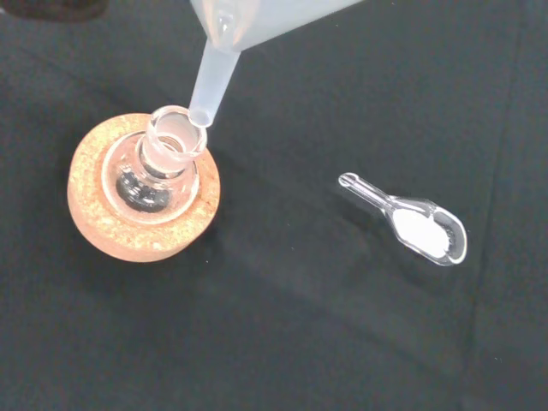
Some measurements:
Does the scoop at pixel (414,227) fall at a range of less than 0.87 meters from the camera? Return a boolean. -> true
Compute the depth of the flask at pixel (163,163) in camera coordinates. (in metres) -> 0.237
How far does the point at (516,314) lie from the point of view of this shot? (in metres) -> 0.399
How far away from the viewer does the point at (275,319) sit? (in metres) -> 0.316
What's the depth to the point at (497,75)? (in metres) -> 0.474
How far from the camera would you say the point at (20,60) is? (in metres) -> 0.299
